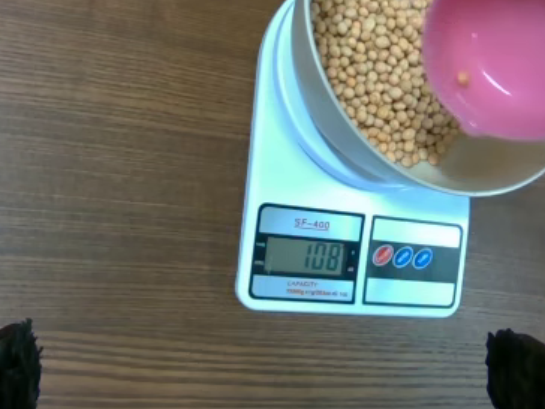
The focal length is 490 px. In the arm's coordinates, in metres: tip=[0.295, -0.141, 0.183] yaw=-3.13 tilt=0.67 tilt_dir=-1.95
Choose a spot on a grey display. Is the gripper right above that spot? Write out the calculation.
Grey display: pixel (307, 256)
Where the gripper would land: (174, 289)
Gap right in the image ≈ 0.075 m
Gap up in the image ≈ 0.019 m
Image right, in the arm's axes = (cos(yaw), sin(yaw)) = (cos(-3.13), sin(-3.13)) = (-1.000, -0.012)
Image up, in the arm's axes = (-sin(yaw), cos(yaw)) = (0.012, -1.000)
Move = gap right × image right + gap up × image up = 0.075 × (-1.000, -0.012) + 0.019 × (0.012, -1.000) = (-0.075, -0.020) m
Target = tip + move = (0.295, -0.141) + (-0.075, -0.020) = (0.220, -0.161) m
Distance to move = √((-0.075)² + (-0.020)²) = 0.078 m
Lined up (within 0.02 m)? 0.078 ≥ 0.02, so no
